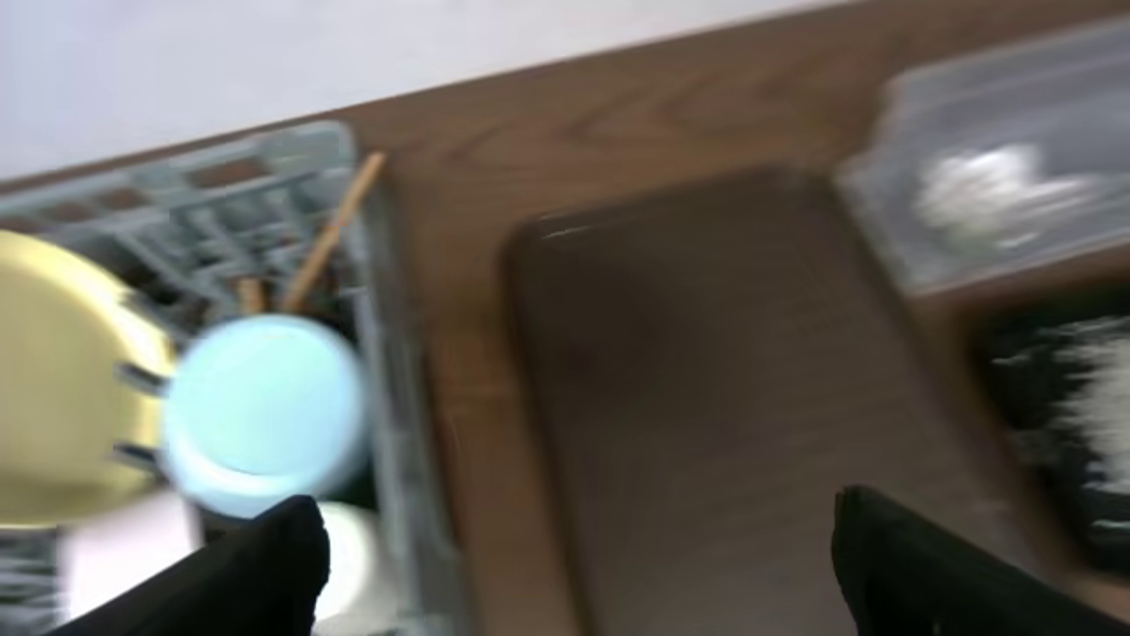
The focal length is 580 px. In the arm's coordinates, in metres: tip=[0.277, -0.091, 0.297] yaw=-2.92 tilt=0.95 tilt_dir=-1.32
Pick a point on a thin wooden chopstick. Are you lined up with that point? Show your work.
Thin wooden chopstick: pixel (375, 161)
Where the gripper would land if it went straight down: (584, 599)
Gap right in the image ≈ -0.140 m
Gap up in the image ≈ 0.258 m
Image right, in the arm's axes = (cos(yaw), sin(yaw)) = (cos(-2.92), sin(-2.92)) = (-0.976, -0.220)
Image up, in the arm's axes = (-sin(yaw), cos(yaw)) = (0.220, -0.976)
Move = gap right × image right + gap up × image up = -0.140 × (-0.976, -0.220) + 0.258 × (0.220, -0.976) = (0.193, -0.221) m
Target = tip + move = (0.277, -0.091) + (0.193, -0.221) = (0.470, -0.312) m
Length of the move = √(0.193² + (-0.221)²) = 0.293 m
Lined up (within 0.02 m)? 0.293 ≥ 0.02, so no
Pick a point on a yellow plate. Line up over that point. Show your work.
Yellow plate: pixel (73, 412)
Where the gripper would land if it went straight down: (584, 599)
Gap right in the image ≈ -0.331 m
Gap up in the image ≈ 0.101 m
Image right, in the arm's axes = (cos(yaw), sin(yaw)) = (cos(-2.92), sin(-2.92)) = (-0.976, -0.220)
Image up, in the arm's axes = (-sin(yaw), cos(yaw)) = (0.220, -0.976)
Move = gap right × image right + gap up × image up = -0.331 × (-0.976, -0.220) + 0.101 × (0.220, -0.976) = (0.345, -0.026) m
Target = tip + move = (0.277, -0.091) + (0.345, -0.026) = (0.622, -0.117) m
Length of the move = √(0.345² + (-0.026)²) = 0.346 m
Lined up before the move (within 0.02 m)? 0.346 ≥ 0.02, so no
